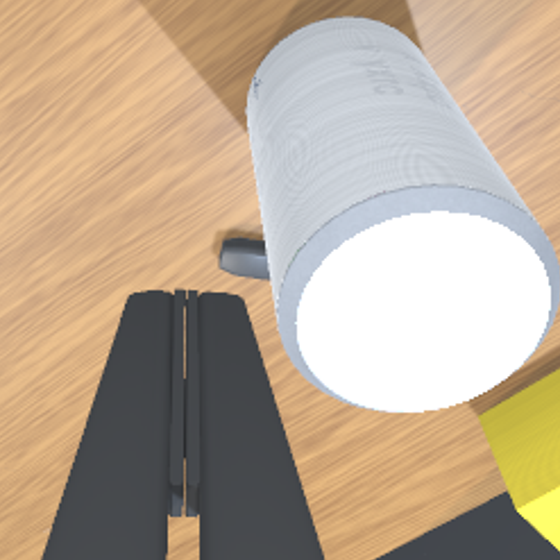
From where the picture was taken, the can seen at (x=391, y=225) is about 18 cm away.
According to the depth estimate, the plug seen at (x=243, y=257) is 32 cm from the camera.
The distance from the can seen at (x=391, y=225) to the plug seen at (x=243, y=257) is 14 cm.
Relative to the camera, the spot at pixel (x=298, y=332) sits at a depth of 20 cm.
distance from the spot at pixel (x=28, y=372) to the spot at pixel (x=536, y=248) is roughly 24 cm
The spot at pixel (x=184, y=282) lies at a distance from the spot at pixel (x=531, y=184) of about 14 cm.
